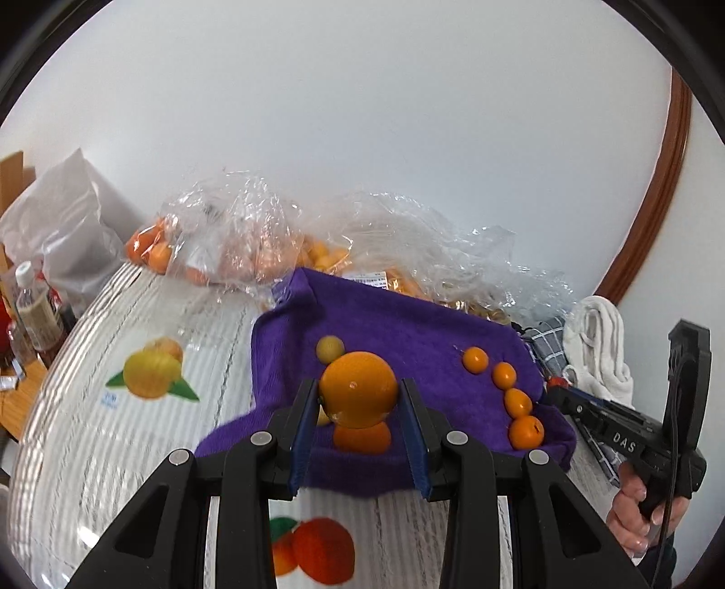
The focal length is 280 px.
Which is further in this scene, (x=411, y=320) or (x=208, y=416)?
(x=411, y=320)

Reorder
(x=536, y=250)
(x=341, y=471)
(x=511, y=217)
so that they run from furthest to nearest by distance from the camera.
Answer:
1. (x=536, y=250)
2. (x=511, y=217)
3. (x=341, y=471)

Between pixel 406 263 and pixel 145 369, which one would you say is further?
pixel 406 263

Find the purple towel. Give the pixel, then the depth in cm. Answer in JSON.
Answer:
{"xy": [408, 335], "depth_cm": 33.6}

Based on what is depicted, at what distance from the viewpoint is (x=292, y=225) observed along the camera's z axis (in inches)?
12.41

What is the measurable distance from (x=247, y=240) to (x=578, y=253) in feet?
2.093

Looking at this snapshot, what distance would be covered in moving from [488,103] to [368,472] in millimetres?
471

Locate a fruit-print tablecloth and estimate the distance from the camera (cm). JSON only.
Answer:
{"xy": [149, 376], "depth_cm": 18.0}

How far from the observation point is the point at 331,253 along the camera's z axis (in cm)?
32.7

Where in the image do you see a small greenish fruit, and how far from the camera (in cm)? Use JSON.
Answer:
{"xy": [330, 349], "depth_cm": 24.7}

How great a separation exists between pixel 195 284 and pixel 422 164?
337mm

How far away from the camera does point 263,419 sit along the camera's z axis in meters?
0.159

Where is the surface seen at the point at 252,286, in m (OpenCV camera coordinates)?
(-0.105, -0.028, 0.263)

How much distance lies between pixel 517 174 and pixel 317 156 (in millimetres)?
318

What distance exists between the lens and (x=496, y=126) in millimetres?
311

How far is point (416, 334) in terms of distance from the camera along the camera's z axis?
34.2 centimetres

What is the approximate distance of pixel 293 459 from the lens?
0.070 m

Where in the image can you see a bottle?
[34,308]

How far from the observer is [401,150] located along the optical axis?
33.8cm

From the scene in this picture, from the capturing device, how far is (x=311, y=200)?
1.168 ft

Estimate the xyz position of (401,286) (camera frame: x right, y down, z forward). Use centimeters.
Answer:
(5.5, -3.7, 35.6)
